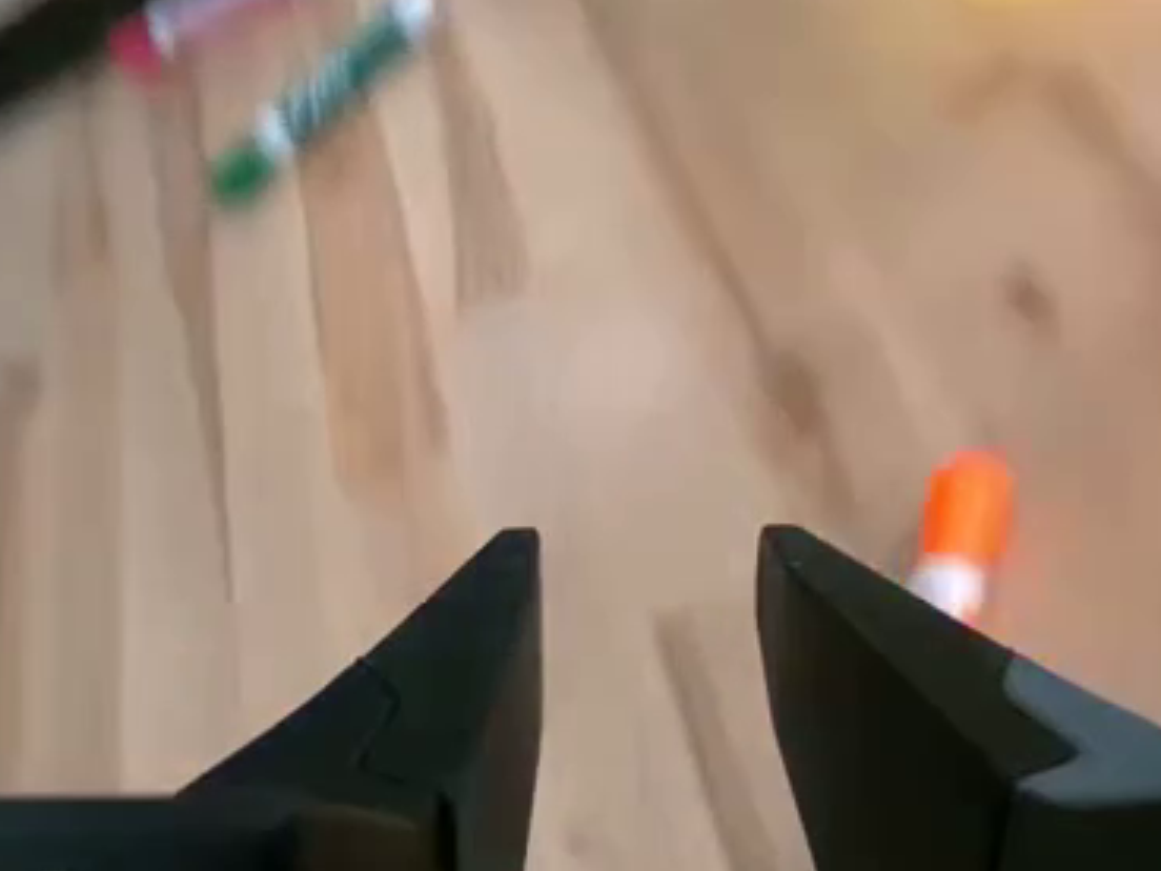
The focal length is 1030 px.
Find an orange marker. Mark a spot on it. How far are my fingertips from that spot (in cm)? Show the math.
Where the fingertips would meet: pixel (671, 580), depth ~ 10.9 cm
Orange marker: pixel (954, 528), depth ~ 24.8 cm
Forward = object depth - fingertip depth = 24.8 - 10.9 = 13.9 cm
Right of the fingertips ~ 8.2 cm
Down from the fingertips ~ 1.1 cm
Total distance = sqrt(forward**2 + right**2 + down**2) = sqrt(13.9**2 + 8.2**2 + 1.1**2) = 16.2 cm
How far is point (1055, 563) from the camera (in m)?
0.242
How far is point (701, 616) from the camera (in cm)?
27.0
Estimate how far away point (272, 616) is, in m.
0.326
